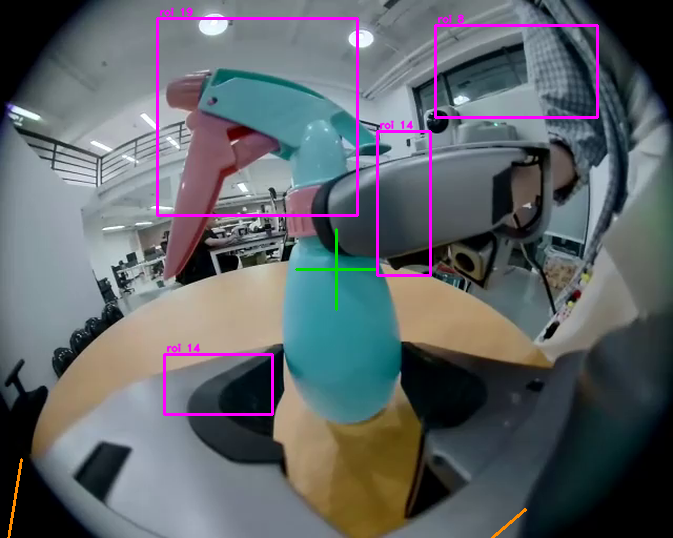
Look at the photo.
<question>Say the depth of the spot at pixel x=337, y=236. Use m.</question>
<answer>0.054</answer>
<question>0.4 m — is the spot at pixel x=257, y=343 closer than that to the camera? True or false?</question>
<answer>true</answer>
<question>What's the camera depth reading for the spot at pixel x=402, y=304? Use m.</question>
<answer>0.251</answer>
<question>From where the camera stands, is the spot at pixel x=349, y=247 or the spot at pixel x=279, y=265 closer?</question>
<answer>spot at pixel x=349, y=247</answer>
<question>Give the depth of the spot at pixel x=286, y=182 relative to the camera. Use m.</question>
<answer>3.954</answer>
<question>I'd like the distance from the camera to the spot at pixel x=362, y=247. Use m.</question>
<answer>0.053</answer>
